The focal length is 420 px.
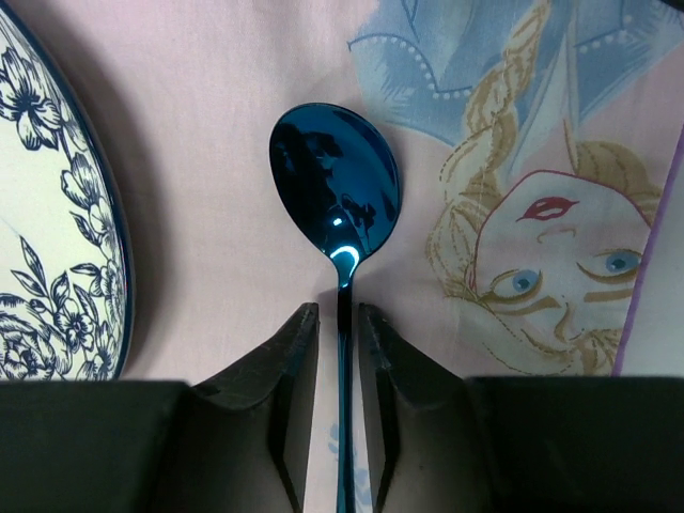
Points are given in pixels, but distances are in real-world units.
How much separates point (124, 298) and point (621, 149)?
0.163 m

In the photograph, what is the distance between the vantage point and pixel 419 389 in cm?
7.4

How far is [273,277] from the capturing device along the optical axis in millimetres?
152

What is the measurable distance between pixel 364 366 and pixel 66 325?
148 millimetres

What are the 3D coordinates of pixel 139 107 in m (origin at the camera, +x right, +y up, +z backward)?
(-0.070, 0.052, -0.146)

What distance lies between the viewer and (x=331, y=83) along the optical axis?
124 millimetres

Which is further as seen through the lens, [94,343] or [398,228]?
[94,343]

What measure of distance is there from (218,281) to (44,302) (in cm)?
9.6

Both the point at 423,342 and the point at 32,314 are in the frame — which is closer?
the point at 423,342

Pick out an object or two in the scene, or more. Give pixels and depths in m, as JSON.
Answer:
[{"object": "shiny blue spoon", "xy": [337, 182], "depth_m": 0.128}, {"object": "plate", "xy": [53, 214], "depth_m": 0.173}]

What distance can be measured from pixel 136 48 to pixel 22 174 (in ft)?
0.258

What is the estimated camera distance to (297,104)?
12.9 cm

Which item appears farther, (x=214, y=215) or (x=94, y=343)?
(x=94, y=343)

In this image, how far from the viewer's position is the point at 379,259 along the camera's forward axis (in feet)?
0.449

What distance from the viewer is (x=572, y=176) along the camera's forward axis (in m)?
0.112

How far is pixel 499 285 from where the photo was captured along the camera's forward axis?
12.8 centimetres

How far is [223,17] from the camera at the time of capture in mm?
127

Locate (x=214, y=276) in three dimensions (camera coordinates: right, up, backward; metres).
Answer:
(-0.047, -0.008, -0.160)
